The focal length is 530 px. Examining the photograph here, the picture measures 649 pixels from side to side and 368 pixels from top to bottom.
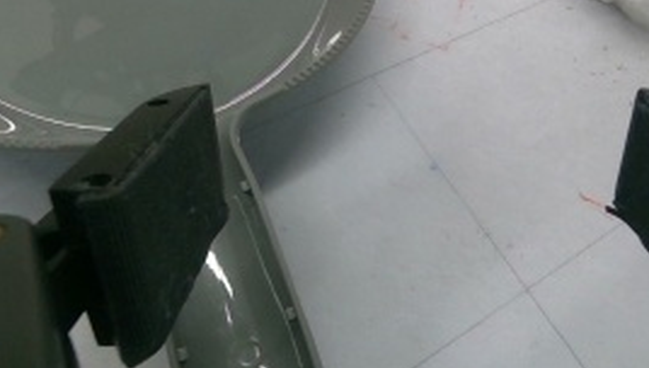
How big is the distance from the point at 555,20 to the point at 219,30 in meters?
0.132

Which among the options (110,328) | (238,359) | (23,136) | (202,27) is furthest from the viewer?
(202,27)

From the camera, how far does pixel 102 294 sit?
7.7 cm

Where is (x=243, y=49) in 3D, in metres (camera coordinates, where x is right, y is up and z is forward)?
(-0.028, 0.048, 0.190)

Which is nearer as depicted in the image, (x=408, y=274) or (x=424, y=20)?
(x=408, y=274)

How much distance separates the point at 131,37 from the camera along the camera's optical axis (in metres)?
0.191

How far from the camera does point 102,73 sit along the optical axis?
0.605 ft

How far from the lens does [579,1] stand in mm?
207

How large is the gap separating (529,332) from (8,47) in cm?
19.2

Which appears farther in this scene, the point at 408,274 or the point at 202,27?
the point at 202,27

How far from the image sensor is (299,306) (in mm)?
150

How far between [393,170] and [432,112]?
0.090ft

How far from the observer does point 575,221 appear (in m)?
0.163

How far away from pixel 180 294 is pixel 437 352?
0.086m

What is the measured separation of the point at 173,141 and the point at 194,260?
21 mm

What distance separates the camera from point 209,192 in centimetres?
10.0

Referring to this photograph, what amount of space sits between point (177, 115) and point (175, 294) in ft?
0.097

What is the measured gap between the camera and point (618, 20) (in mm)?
203

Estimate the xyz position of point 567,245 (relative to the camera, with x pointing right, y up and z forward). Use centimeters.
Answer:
(7.7, -2.0, 15.9)

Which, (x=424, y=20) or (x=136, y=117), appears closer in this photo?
(x=136, y=117)

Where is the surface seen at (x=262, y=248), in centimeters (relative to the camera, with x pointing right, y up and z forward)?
(-1.7, -1.9, 15.7)

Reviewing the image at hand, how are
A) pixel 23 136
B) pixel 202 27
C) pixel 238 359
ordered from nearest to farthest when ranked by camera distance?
1. pixel 238 359
2. pixel 23 136
3. pixel 202 27

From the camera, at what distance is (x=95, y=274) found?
3.00 inches
